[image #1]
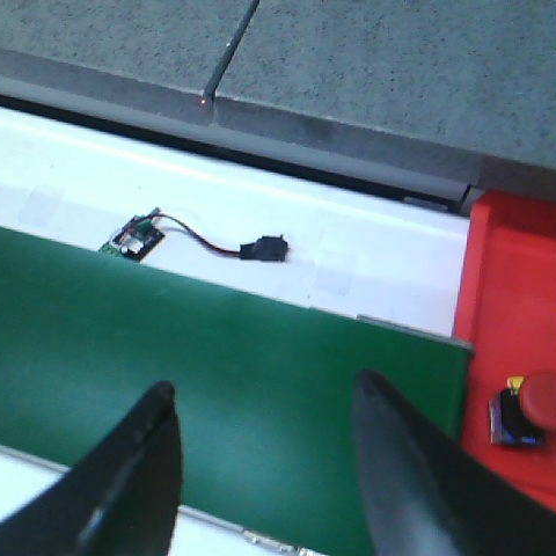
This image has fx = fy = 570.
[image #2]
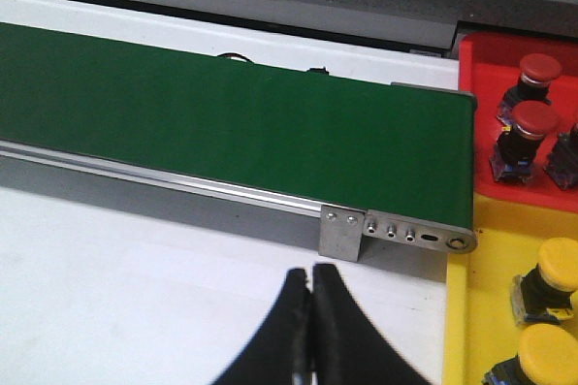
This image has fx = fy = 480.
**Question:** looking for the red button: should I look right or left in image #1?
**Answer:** right

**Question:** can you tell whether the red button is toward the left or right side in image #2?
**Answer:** right

